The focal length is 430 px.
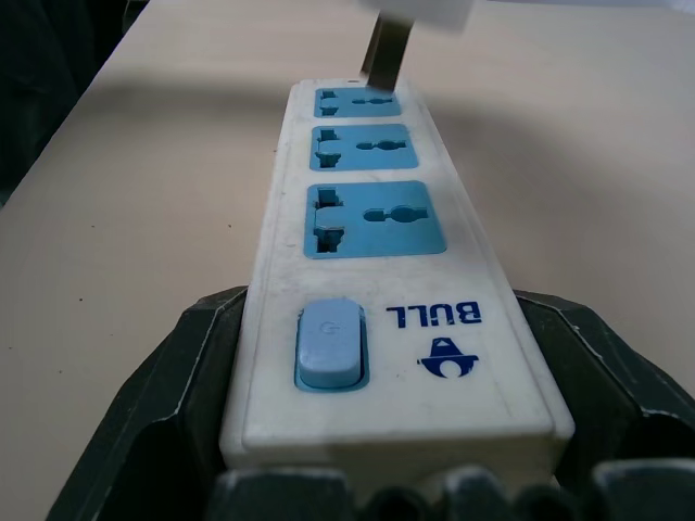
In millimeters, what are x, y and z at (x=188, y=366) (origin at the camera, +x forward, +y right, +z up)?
(63, -23, -16)

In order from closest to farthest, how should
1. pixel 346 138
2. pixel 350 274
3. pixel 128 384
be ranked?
pixel 128 384 → pixel 350 274 → pixel 346 138

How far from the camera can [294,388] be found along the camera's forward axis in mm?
67

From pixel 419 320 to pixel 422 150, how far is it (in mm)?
68

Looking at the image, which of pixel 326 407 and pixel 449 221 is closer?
pixel 326 407

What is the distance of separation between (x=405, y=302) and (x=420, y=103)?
0.100 meters

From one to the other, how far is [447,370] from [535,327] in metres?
0.022

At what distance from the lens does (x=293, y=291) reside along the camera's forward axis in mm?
82

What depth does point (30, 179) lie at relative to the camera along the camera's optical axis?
17.6 centimetres

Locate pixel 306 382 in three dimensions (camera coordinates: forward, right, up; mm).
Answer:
(67, -6, -19)

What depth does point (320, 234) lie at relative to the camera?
0.097 m

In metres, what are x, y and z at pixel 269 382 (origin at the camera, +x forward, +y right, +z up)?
(0.067, -0.011, -0.019)

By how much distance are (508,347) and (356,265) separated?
0.107 ft

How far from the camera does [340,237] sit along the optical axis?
9.7cm

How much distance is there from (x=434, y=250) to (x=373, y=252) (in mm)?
13

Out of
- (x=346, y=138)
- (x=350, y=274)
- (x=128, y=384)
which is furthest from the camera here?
(x=346, y=138)

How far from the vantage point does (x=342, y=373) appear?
0.216 feet

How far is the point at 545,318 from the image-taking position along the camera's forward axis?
7.6 centimetres

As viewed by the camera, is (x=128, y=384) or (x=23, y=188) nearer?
(x=128, y=384)

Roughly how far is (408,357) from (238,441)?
2.9 centimetres

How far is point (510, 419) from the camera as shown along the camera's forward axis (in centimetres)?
6.2

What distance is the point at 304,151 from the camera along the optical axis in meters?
0.129

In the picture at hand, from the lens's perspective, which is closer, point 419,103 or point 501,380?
point 501,380
